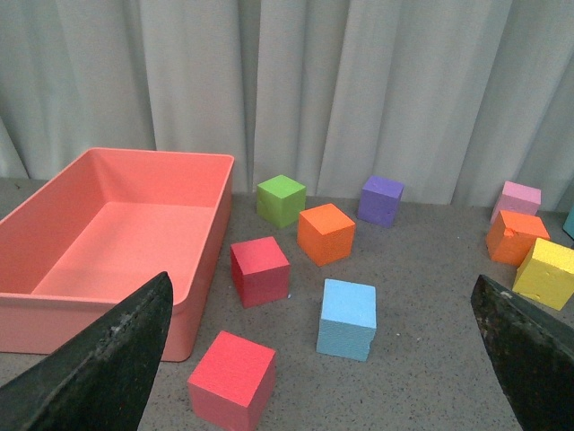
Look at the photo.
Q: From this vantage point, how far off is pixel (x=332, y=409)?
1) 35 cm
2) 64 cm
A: 1) 35 cm
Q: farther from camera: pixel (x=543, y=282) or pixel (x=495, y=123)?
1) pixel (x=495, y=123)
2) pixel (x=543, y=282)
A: 1) pixel (x=495, y=123)
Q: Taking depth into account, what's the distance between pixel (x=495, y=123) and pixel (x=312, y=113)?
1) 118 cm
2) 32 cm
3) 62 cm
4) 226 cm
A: 2) 32 cm
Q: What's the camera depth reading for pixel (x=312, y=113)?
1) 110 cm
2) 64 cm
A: 2) 64 cm
